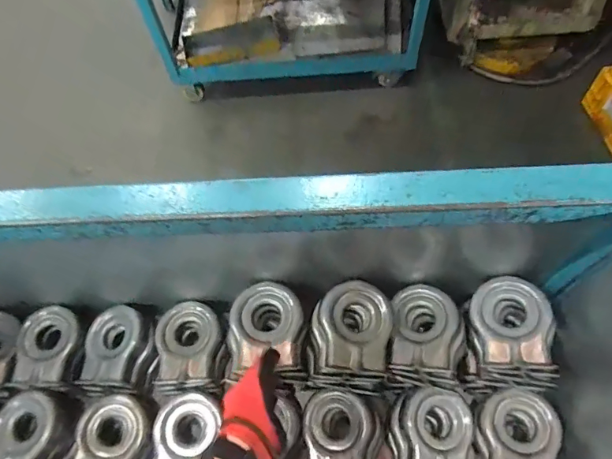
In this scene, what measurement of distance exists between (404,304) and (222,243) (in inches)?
11.10

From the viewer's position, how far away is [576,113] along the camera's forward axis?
1.793 metres

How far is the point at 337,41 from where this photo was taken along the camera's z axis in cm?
169.7

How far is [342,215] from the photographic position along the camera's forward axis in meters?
0.406

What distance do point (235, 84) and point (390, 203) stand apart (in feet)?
5.272

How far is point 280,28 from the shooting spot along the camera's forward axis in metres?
1.739

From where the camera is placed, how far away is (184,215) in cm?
40.8

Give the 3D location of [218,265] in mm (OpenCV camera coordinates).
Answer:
(-136, 56, 702)

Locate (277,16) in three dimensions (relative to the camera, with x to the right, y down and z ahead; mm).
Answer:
(-109, -805, 1709)

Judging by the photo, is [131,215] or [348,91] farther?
[348,91]

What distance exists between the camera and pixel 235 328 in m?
0.614

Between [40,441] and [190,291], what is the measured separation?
0.940 ft

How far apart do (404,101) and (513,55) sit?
1.421 feet

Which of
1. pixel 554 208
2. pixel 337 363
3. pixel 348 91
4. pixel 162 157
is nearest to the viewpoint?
pixel 554 208

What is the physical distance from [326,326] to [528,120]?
1653mm

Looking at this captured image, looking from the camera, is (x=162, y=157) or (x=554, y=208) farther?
(x=162, y=157)

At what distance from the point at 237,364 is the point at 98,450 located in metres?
0.239

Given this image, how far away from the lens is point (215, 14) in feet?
6.014

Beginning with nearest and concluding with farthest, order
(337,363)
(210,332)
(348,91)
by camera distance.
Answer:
(337,363) → (210,332) → (348,91)

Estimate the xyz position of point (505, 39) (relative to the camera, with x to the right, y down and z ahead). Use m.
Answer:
(0.751, -0.713, 1.701)

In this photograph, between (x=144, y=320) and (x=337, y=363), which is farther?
(x=144, y=320)

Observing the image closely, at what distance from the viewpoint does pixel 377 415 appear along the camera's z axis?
64.0cm

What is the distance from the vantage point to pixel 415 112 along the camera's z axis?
1918mm
